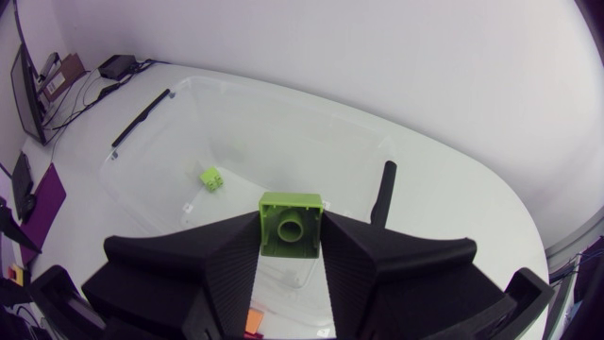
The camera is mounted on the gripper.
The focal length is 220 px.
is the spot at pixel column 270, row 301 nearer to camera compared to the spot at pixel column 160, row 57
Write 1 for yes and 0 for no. 1
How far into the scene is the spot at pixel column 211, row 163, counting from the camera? 0.364m
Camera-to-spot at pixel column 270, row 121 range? 0.253m
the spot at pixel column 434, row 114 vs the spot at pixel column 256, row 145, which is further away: The spot at pixel column 434, row 114
